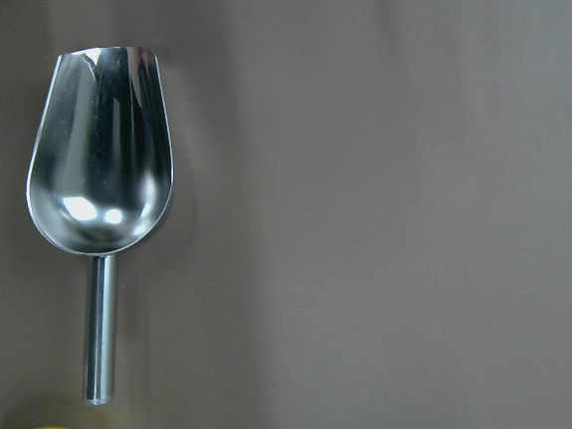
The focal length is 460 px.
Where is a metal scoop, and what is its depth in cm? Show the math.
Location: (99, 160)
Edges: (28, 206), (149, 234)
Apparent size = √((149 − 28)² + (234 − 206)²) = 124 px
True size ≈ 8.2 cm
Depth = focal length × true size / apparent size = 460 × 8.2 / 124 = 30.4 cm
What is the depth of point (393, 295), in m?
0.34
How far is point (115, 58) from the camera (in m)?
0.33
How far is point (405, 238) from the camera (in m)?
0.34
